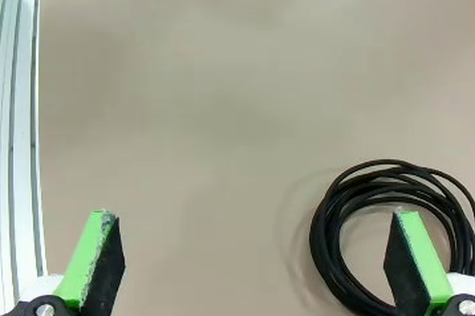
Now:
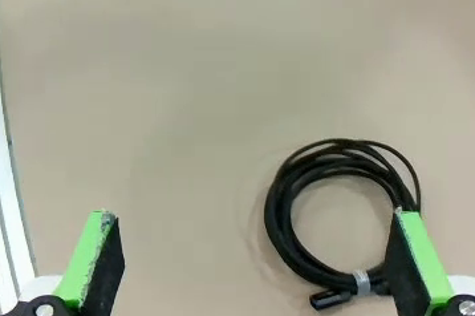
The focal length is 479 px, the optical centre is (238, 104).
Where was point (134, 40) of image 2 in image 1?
[182, 45]
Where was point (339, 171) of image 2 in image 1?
[393, 197]
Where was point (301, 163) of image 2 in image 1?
[354, 184]
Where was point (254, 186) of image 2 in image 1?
[299, 204]
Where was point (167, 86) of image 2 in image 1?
[213, 93]
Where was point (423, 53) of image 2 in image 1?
out of view
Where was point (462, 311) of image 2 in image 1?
on the gripper
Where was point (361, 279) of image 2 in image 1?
hidden
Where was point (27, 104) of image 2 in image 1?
[59, 94]
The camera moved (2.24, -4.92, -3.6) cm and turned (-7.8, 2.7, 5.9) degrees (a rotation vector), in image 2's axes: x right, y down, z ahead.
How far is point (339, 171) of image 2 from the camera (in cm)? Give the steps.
Match in image 1: (393, 197)
Lens distortion: too large to triangulate
Depth by eye ≈ 42.9 cm
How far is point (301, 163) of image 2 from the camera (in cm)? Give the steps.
Match in image 1: (354, 184)
Lens distortion: small
With the camera's turn undone = (354, 184) rotated by (7.8, -2.7, -5.9) degrees = (333, 107)
Disparity in y = 107 - 163 = -56 px
Pixels from centre = 107 - 104 = 3 px
Depth = (focal length * move down - pixels from centre * move ahead) / disparity = (479 * (-4.92) - 3 * (-3.6)) / (-56) = (-2356.68 - (-10.8)) / (-56) = -2345.88 / (-56) = 41.9 cm
